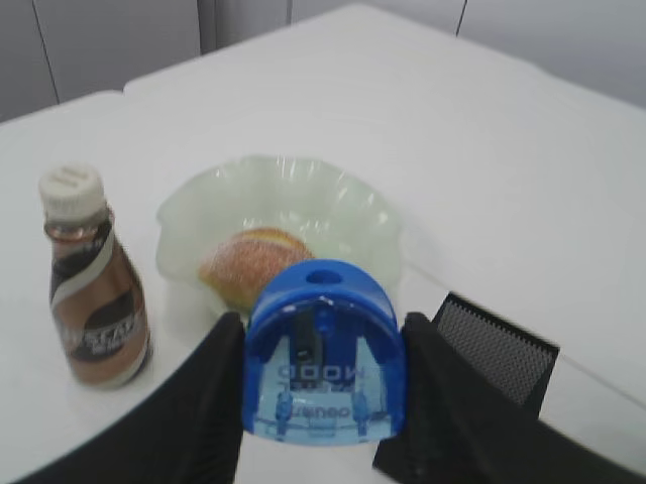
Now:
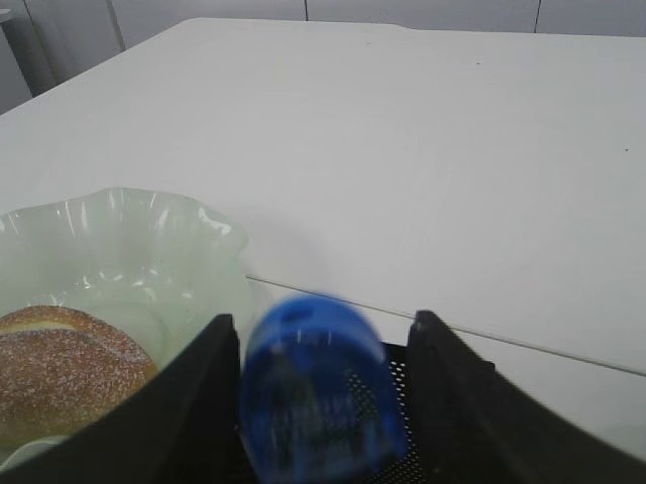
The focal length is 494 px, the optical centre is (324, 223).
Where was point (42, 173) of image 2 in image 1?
[243, 120]
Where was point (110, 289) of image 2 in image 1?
[293, 226]
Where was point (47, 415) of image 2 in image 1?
hidden
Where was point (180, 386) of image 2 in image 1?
on the gripper
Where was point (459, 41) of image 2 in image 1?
[590, 105]
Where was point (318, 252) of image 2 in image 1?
[437, 248]
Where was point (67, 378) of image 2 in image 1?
hidden
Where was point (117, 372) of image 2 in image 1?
hidden
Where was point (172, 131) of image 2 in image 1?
[338, 114]
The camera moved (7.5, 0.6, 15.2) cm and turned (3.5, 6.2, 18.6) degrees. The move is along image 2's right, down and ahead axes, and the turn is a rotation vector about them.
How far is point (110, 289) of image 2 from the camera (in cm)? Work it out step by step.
In image 1: (293, 226)
Lens distortion: small
Corrected for the turn = (293, 226) rotated by (-3.5, -6.2, -18.6) degrees = (247, 275)
Shift in x = 247 - 110 = 137 px
Pixels from centre = 247 - 324 = -77 px
Depth = (focal length · move right - pixels from centre · move ahead) / shift = (494 · 7.5 - (-77) · 15.2) / 137 = (3705 - (-1170.4)) / 137 = 4875.4 / 137 = 35.6 cm
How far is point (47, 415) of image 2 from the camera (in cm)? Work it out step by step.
In image 1: hidden, so can't triangulate
Depth ≈ 23.2 cm
